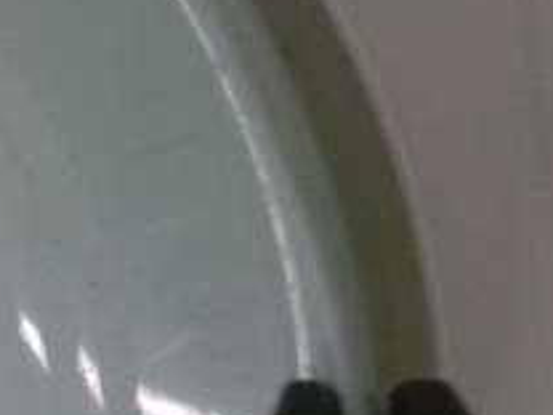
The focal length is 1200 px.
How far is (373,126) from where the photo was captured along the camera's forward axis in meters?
0.149

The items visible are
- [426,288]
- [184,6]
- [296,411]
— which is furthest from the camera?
[426,288]

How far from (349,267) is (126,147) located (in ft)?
0.110

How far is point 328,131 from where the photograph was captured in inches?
5.92

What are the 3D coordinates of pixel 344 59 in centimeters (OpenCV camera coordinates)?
(0.8, -1.8, 14.8)

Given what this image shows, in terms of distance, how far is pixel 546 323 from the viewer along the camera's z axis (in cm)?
15.4

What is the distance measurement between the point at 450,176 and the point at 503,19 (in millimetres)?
21

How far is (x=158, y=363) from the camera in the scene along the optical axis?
0.143 metres

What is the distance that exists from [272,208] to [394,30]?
1.15 inches

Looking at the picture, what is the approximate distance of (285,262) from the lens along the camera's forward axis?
0.453ft

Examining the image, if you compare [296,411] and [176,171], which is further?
[176,171]

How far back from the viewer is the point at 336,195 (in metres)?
0.152

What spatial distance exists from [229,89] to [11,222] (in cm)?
3.2

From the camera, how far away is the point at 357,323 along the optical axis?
0.502 feet

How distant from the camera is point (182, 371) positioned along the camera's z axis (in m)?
0.142

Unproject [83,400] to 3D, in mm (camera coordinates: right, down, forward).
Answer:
(-24, 24, 149)

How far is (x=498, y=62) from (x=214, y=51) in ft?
0.119

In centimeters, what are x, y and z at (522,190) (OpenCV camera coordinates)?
(3.1, -0.2, 15.0)

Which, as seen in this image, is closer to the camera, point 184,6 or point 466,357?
point 184,6

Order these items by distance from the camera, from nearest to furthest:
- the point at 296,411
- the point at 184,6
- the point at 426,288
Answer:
the point at 296,411
the point at 184,6
the point at 426,288

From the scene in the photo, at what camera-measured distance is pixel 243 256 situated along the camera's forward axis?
0.138 m

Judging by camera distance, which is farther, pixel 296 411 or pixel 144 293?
pixel 144 293

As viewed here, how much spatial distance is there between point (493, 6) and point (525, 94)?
0.45 inches
